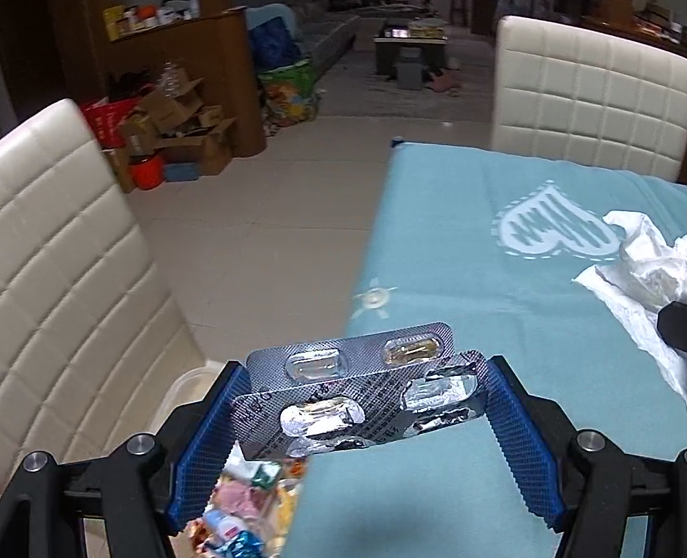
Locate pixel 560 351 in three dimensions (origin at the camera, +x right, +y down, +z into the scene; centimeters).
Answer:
(18.4, 6.4, 30.0)

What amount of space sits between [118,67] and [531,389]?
2.577 meters

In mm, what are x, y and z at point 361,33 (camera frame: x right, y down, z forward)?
(173, -2850, 3980)

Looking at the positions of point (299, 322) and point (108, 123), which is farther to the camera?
point (108, 123)

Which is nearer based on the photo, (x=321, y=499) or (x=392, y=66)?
(x=321, y=499)

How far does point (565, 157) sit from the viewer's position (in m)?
0.601

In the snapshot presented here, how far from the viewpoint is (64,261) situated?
0.375 m

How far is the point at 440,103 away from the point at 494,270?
8.725ft

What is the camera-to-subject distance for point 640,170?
56.5 centimetres

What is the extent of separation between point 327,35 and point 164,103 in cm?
204.3

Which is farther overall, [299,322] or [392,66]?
[392,66]

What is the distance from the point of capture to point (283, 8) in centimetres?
221.3

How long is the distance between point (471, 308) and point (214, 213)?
1693mm

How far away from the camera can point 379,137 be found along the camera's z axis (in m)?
2.256

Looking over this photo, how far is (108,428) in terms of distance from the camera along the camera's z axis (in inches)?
17.72

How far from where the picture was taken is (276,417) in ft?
0.337

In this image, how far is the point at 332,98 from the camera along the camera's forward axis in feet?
9.174
